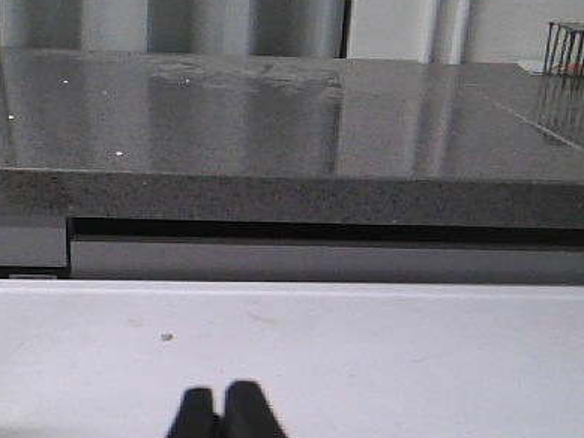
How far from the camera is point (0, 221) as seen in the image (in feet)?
1.905

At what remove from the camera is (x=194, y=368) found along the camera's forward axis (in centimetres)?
48.9

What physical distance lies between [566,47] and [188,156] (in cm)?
74.1

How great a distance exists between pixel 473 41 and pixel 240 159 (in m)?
0.727

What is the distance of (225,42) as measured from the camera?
47.03 inches

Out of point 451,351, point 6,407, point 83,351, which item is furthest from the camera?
point 451,351

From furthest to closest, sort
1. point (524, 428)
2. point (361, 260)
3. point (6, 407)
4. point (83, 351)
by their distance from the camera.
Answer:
point (361, 260), point (83, 351), point (524, 428), point (6, 407)

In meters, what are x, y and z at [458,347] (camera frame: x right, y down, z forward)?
(0.119, 0.093, 0.546)

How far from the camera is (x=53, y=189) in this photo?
0.560 m

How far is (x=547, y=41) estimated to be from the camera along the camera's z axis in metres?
1.238

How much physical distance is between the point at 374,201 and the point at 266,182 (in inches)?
3.49

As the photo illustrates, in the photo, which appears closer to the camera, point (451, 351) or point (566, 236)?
point (451, 351)

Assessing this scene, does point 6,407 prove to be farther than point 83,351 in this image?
No

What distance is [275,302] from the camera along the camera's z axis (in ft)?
1.931

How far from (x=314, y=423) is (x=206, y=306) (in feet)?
0.523

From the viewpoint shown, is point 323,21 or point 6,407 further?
point 323,21

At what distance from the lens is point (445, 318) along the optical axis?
585 millimetres

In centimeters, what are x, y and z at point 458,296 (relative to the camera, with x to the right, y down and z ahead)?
(13.6, 6.4, 62.4)

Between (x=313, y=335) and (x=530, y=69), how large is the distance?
0.757m

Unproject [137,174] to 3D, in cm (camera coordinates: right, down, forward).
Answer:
(-12.0, -3.4, 56.5)

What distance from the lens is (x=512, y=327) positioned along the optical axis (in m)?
0.580

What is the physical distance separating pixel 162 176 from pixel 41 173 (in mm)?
93

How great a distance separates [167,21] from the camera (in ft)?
3.865
